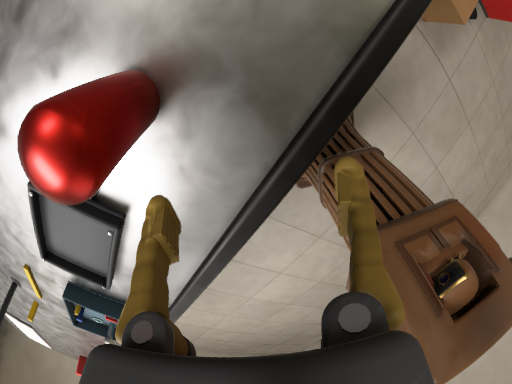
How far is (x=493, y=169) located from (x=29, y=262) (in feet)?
12.17

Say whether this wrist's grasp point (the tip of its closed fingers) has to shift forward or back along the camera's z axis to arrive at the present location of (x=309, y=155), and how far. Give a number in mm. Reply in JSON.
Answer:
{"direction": "forward", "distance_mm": 58}

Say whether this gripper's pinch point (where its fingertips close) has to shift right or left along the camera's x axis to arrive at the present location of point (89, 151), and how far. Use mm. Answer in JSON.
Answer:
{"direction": "left", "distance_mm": 66}

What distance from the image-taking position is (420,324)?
0.24 metres

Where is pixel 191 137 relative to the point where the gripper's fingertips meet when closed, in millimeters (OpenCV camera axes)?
(-53, -49, 48)

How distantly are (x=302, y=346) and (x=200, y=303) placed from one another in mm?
3218

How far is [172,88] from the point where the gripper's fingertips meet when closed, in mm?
108

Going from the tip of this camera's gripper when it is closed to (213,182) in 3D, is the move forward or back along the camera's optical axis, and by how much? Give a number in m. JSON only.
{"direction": "forward", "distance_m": 0.077}

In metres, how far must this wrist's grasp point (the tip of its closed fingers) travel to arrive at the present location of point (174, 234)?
0.05

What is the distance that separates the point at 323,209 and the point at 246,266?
83.8 cm

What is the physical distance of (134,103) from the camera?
0.372ft

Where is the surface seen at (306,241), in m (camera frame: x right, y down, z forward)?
(0.417, 0.408, 1.782)

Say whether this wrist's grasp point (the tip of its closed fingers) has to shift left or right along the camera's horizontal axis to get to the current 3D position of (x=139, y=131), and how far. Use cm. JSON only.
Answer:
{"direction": "left", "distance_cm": 7.3}

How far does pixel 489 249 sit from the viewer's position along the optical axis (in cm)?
27.2

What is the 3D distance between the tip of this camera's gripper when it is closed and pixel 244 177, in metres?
0.08

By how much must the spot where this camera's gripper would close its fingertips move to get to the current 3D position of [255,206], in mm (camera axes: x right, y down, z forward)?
(2, 13, 85)

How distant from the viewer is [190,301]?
32.4cm

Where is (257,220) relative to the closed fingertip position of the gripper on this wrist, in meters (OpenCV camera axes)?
(0.004, 0.028, 0.096)

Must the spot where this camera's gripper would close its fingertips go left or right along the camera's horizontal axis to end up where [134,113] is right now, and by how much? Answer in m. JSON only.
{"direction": "left", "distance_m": 0.069}

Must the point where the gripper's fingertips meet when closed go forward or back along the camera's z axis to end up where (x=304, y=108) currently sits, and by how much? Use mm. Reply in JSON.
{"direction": "forward", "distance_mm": 43}
